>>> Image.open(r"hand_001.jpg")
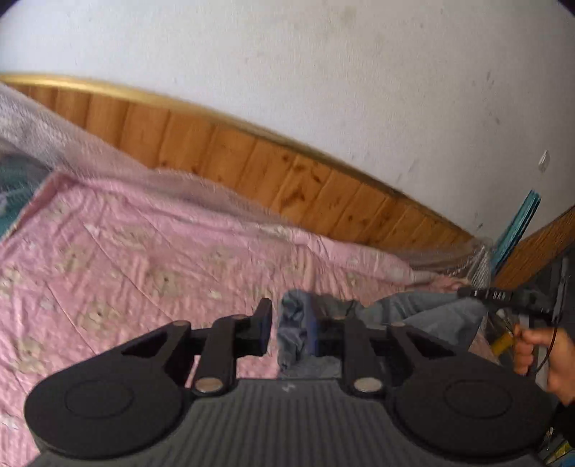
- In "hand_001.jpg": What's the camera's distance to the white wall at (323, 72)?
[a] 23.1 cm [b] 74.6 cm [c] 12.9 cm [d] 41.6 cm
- [d]
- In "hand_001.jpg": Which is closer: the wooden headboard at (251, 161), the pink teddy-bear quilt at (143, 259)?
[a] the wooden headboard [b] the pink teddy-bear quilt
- [b]
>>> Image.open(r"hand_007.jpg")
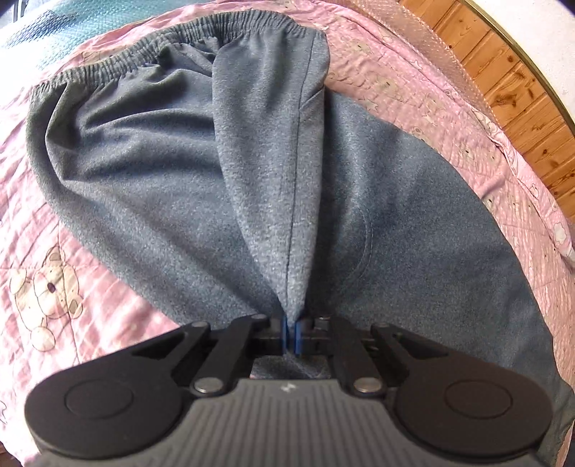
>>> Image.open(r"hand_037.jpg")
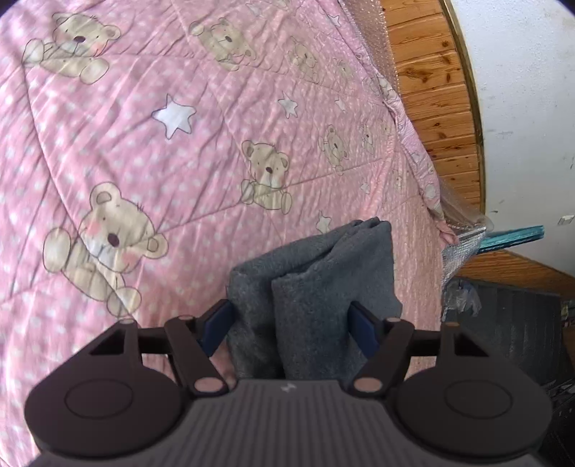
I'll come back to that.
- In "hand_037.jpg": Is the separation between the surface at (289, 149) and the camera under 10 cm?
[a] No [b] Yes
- [a]
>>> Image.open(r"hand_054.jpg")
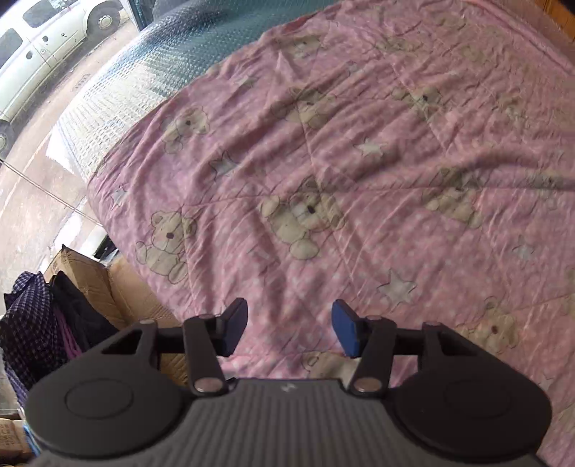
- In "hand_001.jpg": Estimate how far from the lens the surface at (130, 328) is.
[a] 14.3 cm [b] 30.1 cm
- [b]
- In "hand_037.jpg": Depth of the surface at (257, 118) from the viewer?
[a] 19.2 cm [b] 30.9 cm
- [a]
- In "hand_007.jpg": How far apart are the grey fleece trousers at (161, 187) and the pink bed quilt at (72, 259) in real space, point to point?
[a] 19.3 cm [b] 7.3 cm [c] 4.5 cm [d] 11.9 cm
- [b]
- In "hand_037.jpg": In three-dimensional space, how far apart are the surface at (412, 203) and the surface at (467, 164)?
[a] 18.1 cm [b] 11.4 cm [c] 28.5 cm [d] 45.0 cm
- [c]
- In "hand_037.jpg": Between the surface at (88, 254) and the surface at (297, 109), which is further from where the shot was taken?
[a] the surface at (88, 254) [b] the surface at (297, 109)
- [b]
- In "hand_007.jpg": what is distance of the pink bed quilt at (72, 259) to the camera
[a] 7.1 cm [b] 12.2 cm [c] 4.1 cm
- [b]
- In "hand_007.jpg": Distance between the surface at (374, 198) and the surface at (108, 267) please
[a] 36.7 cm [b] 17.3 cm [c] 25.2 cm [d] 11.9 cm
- [b]
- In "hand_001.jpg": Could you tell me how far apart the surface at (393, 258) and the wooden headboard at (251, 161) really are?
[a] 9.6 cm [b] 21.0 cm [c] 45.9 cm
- [c]
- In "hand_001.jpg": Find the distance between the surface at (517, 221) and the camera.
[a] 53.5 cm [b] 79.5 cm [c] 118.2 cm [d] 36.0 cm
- [b]
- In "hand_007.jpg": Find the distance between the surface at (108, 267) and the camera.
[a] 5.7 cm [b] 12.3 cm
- [b]
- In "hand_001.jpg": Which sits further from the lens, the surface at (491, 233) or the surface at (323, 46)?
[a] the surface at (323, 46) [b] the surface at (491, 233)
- [b]
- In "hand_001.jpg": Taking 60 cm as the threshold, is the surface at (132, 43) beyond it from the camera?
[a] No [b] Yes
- [a]
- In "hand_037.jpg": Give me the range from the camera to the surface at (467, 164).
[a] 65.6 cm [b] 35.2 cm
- [a]
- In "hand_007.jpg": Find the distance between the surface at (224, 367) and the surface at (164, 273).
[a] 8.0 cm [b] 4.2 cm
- [a]
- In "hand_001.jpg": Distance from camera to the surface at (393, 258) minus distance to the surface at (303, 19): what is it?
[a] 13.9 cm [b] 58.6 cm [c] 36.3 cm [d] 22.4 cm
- [c]
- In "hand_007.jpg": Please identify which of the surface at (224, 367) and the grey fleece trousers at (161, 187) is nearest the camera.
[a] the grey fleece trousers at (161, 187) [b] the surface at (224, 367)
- [b]
